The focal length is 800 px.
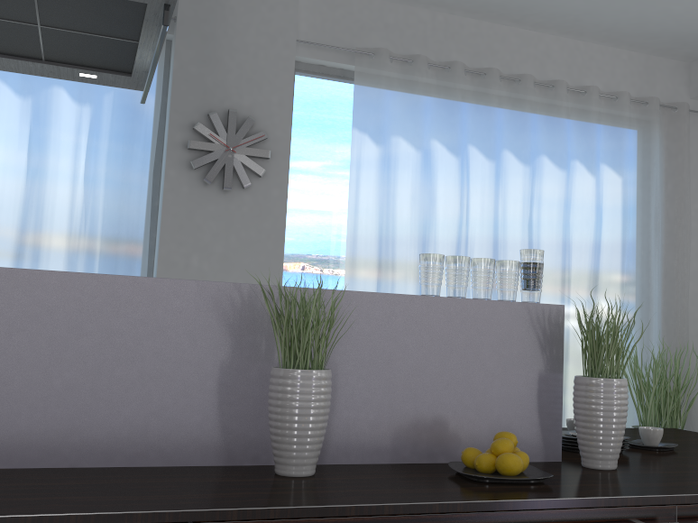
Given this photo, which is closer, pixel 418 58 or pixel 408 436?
pixel 408 436

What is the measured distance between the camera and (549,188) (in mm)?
5755

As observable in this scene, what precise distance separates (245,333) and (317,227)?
340 cm

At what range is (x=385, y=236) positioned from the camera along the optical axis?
532 centimetres

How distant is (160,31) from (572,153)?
429 centimetres

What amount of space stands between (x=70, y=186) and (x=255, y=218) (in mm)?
1083

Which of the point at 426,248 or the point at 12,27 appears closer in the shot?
the point at 12,27

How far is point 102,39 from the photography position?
245 cm

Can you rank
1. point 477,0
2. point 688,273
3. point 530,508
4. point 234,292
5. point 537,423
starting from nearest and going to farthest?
point 530,508
point 234,292
point 537,423
point 477,0
point 688,273

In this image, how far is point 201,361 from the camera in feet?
6.48

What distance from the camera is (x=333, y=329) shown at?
2086mm

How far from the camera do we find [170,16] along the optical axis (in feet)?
7.24

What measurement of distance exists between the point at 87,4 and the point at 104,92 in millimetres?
2770

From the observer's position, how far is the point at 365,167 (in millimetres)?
5321

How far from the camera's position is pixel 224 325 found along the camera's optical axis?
78.7 inches

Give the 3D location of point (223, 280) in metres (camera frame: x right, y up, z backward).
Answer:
(-0.76, -0.12, -4.88)

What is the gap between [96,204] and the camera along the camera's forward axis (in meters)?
4.79

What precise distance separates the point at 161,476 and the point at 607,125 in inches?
199

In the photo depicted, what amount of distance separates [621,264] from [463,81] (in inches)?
71.0

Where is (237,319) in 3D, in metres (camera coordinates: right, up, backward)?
(-0.28, -0.14, -2.01)

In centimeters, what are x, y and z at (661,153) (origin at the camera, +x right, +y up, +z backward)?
(244, 84, -613)

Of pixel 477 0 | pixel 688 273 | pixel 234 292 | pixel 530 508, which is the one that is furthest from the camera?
pixel 688 273
